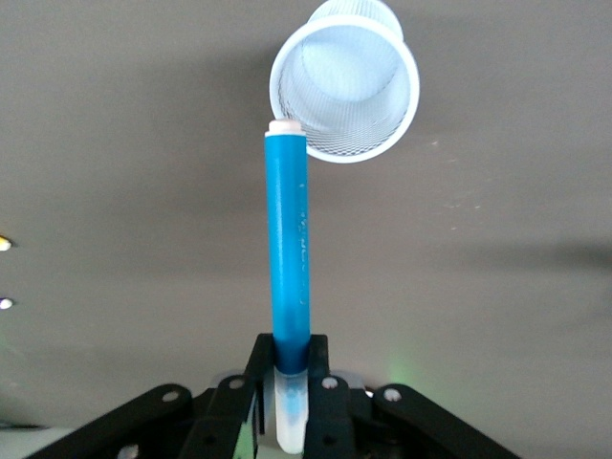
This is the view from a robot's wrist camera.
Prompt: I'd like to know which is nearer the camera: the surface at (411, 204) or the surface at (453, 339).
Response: the surface at (411, 204)

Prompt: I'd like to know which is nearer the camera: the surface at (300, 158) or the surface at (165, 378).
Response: the surface at (300, 158)

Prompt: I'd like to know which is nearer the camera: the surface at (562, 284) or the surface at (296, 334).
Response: the surface at (296, 334)

